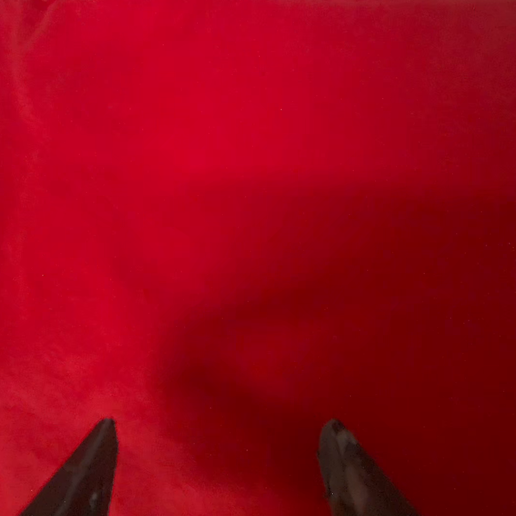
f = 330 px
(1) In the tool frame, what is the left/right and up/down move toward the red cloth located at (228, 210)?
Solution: 0.2 inches right / 1.8 inches up.
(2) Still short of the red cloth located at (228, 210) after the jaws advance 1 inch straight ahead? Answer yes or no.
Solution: Yes.
